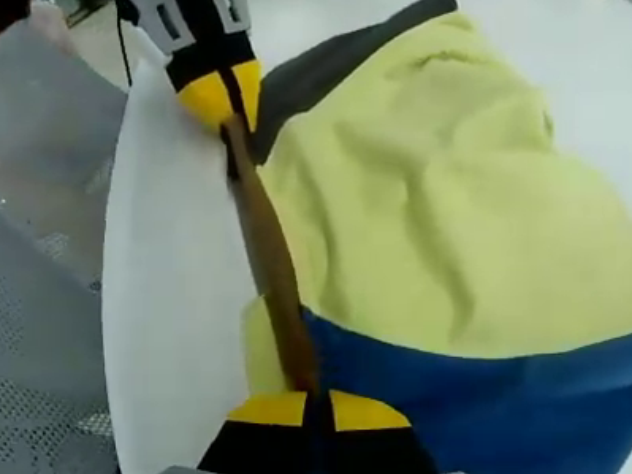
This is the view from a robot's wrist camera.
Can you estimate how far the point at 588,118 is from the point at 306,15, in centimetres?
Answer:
30.9
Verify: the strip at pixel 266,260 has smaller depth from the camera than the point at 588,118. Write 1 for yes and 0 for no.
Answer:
1
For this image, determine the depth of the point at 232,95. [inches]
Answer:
7.7
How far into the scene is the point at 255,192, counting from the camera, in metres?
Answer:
0.167
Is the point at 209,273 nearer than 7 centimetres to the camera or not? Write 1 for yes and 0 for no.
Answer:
0
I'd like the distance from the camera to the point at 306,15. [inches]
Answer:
12.7
